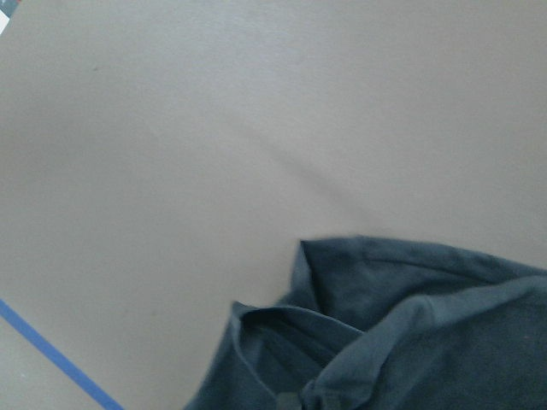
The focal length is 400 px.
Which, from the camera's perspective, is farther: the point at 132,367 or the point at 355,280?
the point at 132,367

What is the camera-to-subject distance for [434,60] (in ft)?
0.806

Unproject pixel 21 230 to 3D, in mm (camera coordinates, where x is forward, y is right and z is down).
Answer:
(287, -184, 19)

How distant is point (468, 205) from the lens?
0.242 m

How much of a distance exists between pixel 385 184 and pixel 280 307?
100mm

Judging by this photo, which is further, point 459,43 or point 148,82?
point 148,82

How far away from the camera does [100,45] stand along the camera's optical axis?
0.279m

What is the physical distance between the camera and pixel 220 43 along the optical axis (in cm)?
26.6

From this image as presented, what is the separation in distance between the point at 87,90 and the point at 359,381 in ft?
0.842

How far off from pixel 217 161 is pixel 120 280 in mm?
107

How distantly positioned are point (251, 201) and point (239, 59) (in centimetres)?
9.5

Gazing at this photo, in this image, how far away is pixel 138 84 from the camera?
0.275m

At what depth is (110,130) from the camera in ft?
0.901

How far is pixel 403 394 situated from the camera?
0.706 feet

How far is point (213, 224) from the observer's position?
264 millimetres

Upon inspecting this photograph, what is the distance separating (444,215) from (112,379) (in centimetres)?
24.9

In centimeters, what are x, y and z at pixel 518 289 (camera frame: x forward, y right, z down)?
(21.8, 13.5, 4.7)

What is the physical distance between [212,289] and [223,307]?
0.015 m

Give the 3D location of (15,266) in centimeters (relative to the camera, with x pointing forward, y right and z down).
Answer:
(28.8, -18.9, 4.6)

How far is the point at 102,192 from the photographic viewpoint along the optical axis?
275 mm
